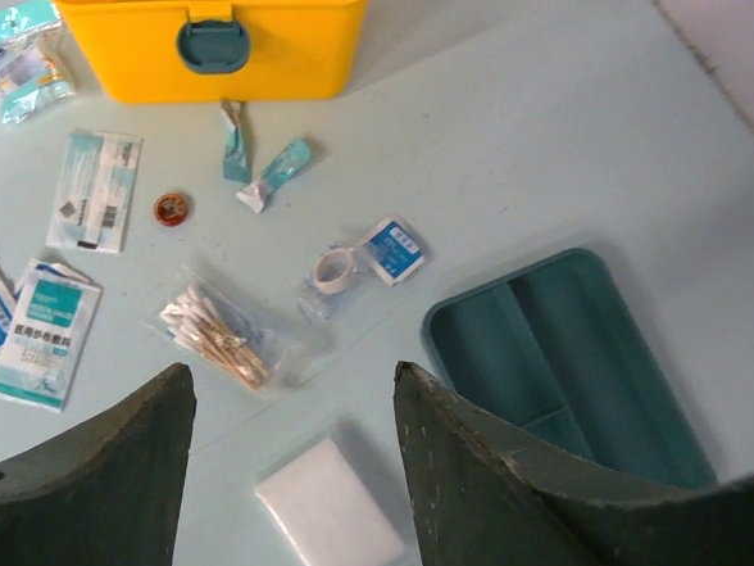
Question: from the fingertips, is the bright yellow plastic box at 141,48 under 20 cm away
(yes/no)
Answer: No.

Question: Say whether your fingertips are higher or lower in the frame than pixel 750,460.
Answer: In the frame, the fingertips appear higher than pixel 750,460.

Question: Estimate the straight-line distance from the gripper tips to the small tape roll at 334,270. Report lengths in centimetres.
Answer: The small tape roll at 334,270 sits 30.1 cm from the gripper's fingertips.

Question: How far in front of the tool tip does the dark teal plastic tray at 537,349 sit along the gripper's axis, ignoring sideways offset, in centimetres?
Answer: Depth-wise, along the approach, the dark teal plastic tray lies in front of the fingers by 15.8 cm.

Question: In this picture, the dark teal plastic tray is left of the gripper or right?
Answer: Relative to the gripper, the dark teal plastic tray is on the right.

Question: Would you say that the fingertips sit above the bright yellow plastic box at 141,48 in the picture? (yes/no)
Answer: No.

